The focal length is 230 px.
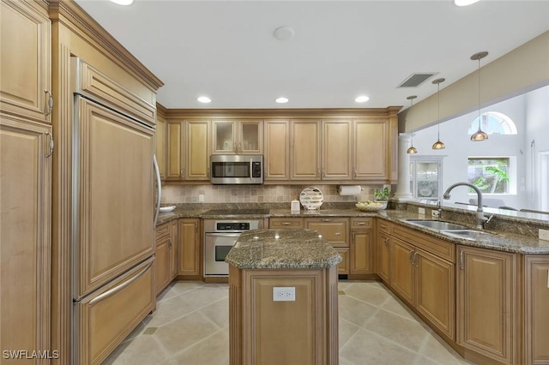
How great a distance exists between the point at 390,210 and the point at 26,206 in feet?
13.1

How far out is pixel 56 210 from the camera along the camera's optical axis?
1353 millimetres

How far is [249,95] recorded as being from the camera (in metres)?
2.97

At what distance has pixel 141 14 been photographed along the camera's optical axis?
1.53 metres

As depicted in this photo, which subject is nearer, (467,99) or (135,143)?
(135,143)

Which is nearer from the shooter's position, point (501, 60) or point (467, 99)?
point (501, 60)

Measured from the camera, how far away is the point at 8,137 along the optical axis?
1.13 m

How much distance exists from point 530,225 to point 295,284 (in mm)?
2074

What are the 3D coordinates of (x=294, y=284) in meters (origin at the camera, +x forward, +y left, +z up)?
(1.28, -0.11, -0.58)

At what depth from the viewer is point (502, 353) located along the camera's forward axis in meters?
1.61

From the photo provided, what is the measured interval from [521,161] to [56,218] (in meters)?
10.1

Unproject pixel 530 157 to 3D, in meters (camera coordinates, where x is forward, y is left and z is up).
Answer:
(6.46, -7.32, 0.72)

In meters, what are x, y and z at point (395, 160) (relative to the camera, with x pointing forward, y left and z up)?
(3.55, -1.91, 0.34)

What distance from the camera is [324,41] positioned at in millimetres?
1810

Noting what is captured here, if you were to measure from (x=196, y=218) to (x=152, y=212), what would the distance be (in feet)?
3.01

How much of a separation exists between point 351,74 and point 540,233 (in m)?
2.08

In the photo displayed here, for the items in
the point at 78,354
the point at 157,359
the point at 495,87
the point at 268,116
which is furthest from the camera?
the point at 268,116

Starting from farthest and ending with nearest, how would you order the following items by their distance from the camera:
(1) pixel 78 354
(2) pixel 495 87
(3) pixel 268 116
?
(3) pixel 268 116, (2) pixel 495 87, (1) pixel 78 354

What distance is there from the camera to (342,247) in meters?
3.23

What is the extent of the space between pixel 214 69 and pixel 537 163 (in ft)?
29.2

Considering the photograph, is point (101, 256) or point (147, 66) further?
point (147, 66)

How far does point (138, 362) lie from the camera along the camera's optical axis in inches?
69.2

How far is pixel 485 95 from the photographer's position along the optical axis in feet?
7.46
